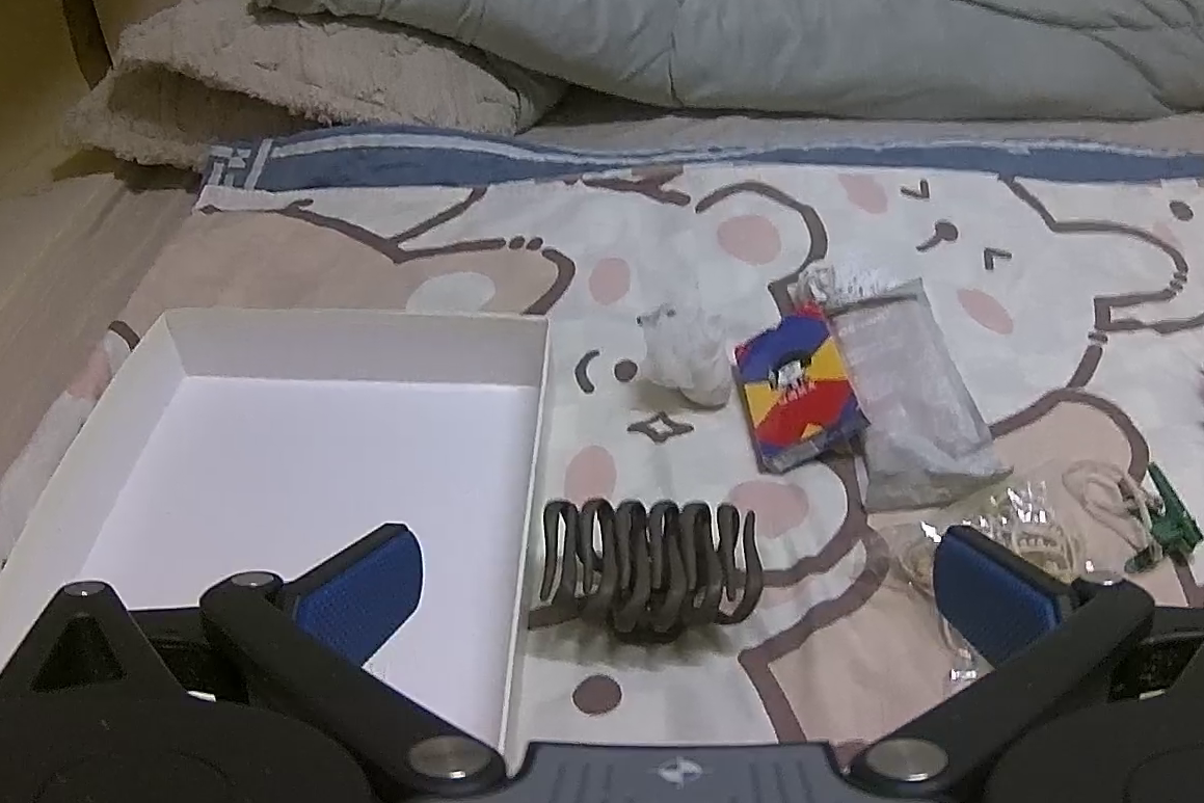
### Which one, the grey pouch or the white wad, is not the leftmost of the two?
the grey pouch

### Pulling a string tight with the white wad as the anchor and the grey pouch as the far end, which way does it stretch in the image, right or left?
right

